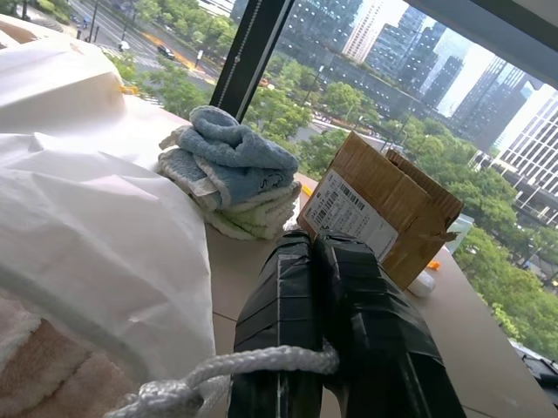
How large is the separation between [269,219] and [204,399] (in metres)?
0.313

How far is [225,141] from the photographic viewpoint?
35.9 cm

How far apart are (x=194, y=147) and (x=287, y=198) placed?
0.116m

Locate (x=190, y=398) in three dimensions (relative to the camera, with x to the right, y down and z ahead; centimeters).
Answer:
(-1.5, 3.4, 6.2)

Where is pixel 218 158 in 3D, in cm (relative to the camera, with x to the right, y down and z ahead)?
(-5.8, -5.2, 34.9)

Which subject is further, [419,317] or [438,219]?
[438,219]

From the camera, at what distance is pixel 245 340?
62 mm

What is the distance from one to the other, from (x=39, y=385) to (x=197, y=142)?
0.261 meters

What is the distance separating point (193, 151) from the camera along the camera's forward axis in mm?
365

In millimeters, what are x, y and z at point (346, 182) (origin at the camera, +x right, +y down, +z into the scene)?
(83, -31, 397)

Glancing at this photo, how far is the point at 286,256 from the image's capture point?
7.7cm

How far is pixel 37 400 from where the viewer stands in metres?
0.154

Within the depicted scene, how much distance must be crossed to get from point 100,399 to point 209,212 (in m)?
0.201

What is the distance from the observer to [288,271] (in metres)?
0.071

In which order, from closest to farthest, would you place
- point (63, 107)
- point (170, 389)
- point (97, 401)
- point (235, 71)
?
point (170, 389) → point (97, 401) → point (63, 107) → point (235, 71)

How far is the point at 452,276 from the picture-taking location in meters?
0.529

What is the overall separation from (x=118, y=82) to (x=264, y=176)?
0.771 ft

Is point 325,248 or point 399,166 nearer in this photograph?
point 325,248

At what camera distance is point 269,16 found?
2.055 ft

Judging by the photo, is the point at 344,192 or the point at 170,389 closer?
the point at 170,389

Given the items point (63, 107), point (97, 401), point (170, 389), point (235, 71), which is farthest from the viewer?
point (235, 71)

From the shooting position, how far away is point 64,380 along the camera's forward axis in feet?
0.536
